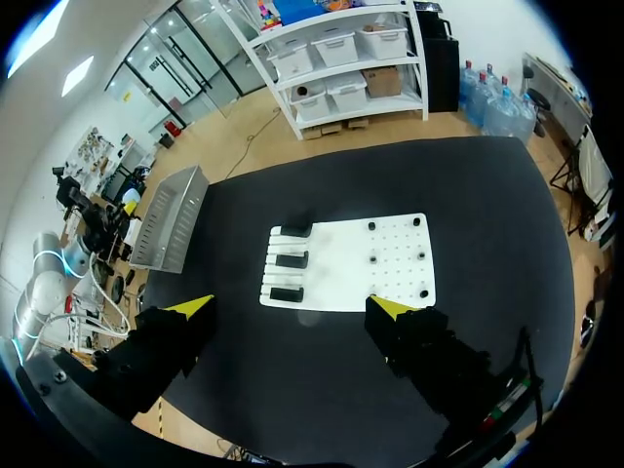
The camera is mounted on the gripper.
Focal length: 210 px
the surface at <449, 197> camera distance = 307 millimeters
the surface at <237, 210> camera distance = 501 millimeters
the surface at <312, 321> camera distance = 314 millimeters
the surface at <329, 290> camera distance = 321 millimeters
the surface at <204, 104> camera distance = 3156 millimeters
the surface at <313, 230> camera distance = 383 millimeters
